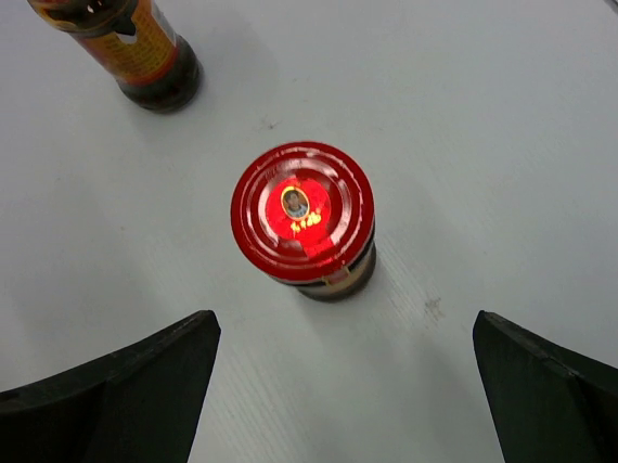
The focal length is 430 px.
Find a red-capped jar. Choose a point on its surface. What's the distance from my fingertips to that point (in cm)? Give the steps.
Where the fingertips would meet: at (343, 318), depth ≈ 14.9 cm
Red-capped jar: at (301, 201), depth ≈ 19.2 cm
Forward = object depth − fingertip depth = 19.2 − 14.9 = 4.3 cm
Right of the fingertips ≈ -1.9 cm
Down from the fingertips ≈ -4.7 cm
Total distance = √(forward² + right² + down²) = √(4.3² + (-1.9)² + (-4.7)²) = 6.6 cm
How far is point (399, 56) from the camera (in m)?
0.350
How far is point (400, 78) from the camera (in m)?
0.346
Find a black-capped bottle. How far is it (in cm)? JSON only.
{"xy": [153, 64], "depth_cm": 30.2}
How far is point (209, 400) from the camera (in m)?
0.310
